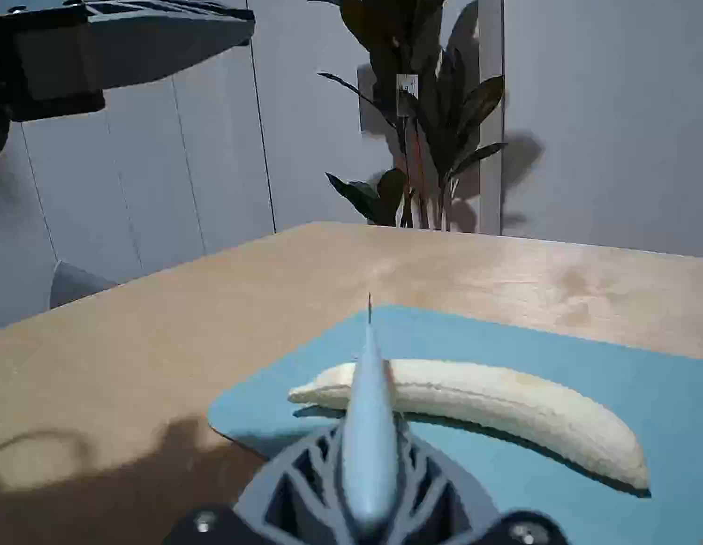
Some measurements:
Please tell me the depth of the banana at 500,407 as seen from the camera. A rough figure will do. That's 0.2 m.
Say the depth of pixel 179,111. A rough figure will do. I'd estimate 2.5 m.
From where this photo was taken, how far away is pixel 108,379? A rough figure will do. It's about 0.3 m away.
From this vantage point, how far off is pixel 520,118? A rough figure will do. The depth is 1.6 m.
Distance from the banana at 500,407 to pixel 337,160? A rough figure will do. The distance is about 2.0 m.
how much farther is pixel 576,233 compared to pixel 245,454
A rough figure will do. 1.3 m farther.
